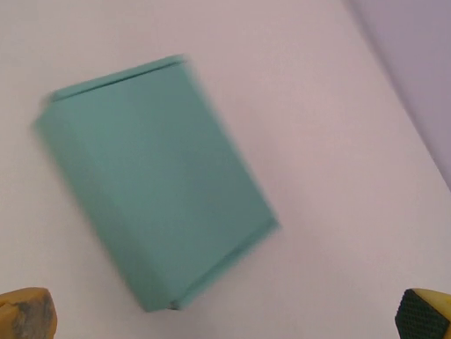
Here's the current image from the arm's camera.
Hey, how wide's the paper box in inches? Answer: 4.5
Give me the range from the camera to the paper box. Use inches. Answer: 8.4
